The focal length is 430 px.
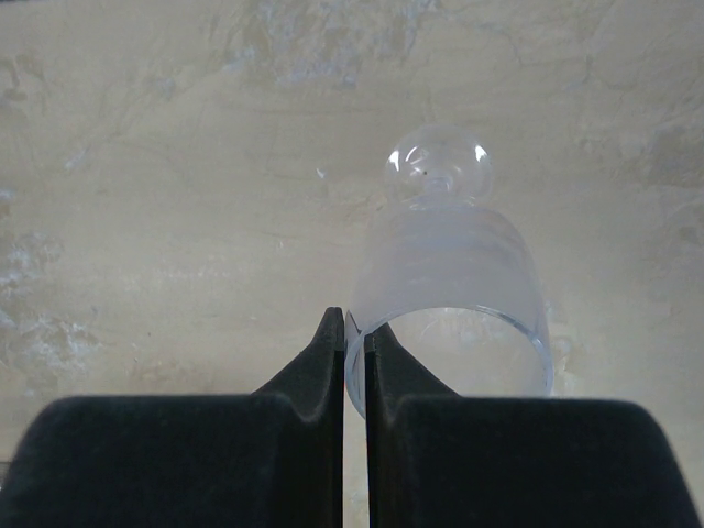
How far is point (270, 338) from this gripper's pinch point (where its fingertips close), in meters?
0.21

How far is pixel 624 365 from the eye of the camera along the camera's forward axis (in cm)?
32.6

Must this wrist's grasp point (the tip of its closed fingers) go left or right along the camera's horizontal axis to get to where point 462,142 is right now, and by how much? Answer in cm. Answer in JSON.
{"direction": "right", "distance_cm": 7.5}

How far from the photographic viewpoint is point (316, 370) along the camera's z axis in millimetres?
91

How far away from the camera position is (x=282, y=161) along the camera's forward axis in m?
0.32

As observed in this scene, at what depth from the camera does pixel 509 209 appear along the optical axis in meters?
0.32

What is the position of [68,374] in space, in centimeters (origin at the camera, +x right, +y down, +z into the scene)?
(-24.6, 8.8, 36.2)

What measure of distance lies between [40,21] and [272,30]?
0.18m

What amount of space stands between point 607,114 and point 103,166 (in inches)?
14.81

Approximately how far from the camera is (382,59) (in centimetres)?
30.7

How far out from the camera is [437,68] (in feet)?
1.00

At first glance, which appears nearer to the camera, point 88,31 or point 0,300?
point 88,31

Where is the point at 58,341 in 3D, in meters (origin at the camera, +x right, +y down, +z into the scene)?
(-0.252, 0.060, 0.358)

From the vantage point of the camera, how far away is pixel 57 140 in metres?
0.33

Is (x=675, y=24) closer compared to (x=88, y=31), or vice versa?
(x=675, y=24)

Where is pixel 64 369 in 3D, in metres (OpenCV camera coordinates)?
(-0.250, 0.084, 0.361)

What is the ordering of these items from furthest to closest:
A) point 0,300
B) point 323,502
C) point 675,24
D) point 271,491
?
1. point 0,300
2. point 675,24
3. point 323,502
4. point 271,491

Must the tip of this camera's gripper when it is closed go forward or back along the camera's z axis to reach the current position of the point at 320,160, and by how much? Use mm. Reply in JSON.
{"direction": "forward", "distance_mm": 170}

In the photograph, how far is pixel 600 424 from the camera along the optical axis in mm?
33

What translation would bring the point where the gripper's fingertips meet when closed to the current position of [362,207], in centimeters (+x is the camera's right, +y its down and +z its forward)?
(0.4, -6.3, 17.3)

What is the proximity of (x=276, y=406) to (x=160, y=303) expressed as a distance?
0.34m

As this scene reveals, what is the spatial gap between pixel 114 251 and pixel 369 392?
33.1 centimetres

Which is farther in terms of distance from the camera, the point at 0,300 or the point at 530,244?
the point at 0,300

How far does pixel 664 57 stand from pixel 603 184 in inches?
3.62

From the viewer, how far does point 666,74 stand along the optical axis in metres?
0.29

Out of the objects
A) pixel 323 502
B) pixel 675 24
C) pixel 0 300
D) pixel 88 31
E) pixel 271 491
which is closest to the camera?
pixel 271 491

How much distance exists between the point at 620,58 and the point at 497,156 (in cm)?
10.5
